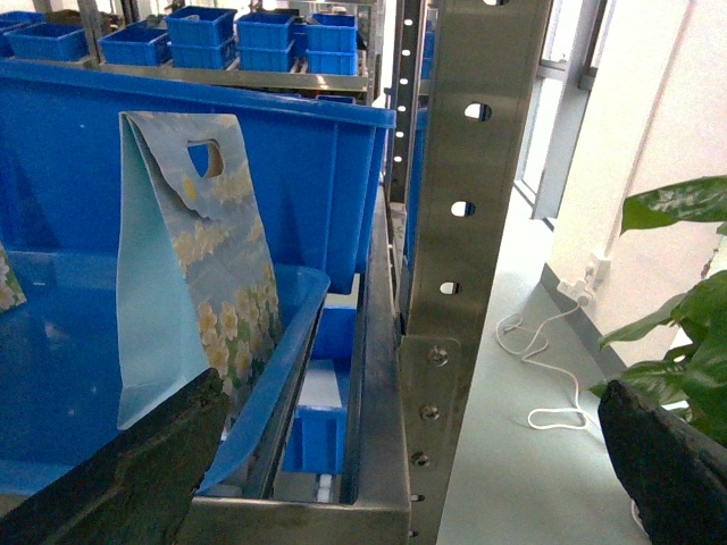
In camera coordinates, the spot at pixel (673, 379) has a depth of 34 inches.
The z-distance from the camera to the steel post @ (471, 228) is 10 inches.
The spot at pixel (145, 259) lies at a distance from the steel post @ (471, 228) of about 6 inches.
The real-world distance between the spot at pixel (134, 208) and the spot at pixel (390, 470) is approximately 6 inches.
The spot at pixel (369, 253) is at a depth of 18 inches.
The spot at pixel (227, 362) lies at a distance from the spot at pixel (673, 379) of about 37 inches.
The z-distance from the camera to the spot at pixel (134, 208) is 7 inches.
The camera is separated from the spot at pixel (390, 470) by 8 inches.
